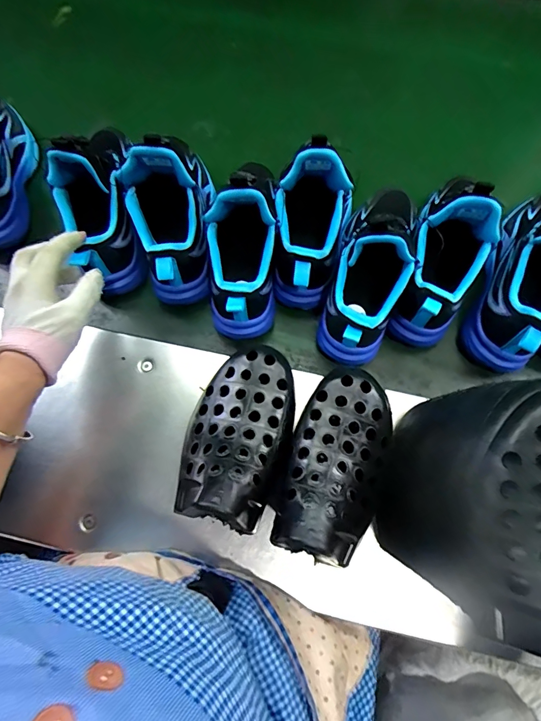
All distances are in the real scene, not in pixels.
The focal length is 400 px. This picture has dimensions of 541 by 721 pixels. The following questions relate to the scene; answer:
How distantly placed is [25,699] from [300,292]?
0.402 meters

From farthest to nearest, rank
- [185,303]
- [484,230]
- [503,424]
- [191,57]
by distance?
[191,57]
[185,303]
[484,230]
[503,424]

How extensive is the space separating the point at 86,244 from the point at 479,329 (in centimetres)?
43.7

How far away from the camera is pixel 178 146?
0.507 m

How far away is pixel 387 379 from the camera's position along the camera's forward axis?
481 mm

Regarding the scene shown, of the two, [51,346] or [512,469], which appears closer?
[512,469]

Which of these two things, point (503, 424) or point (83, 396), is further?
point (83, 396)

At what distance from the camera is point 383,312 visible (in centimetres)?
41.9

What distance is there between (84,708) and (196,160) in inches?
22.22

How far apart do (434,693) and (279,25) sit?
1100 mm

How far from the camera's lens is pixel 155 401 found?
0.460 metres

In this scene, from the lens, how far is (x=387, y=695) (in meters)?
0.539

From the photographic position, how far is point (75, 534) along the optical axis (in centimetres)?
41.0

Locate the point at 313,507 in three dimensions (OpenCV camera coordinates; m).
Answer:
(0.030, 0.100, 0.270)

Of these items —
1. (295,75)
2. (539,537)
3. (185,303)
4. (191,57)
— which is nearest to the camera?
(539,537)

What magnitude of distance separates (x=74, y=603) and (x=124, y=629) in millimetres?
32

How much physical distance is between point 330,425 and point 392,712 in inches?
19.27

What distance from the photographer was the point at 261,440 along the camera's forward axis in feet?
1.003

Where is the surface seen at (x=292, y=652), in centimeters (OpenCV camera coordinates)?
(1.9, 24.8, 33.9)

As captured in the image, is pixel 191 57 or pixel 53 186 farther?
pixel 191 57

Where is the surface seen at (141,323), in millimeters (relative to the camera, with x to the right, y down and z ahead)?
(-164, -47, 514)

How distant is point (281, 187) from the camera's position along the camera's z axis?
435mm

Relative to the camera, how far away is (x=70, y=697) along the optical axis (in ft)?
0.567
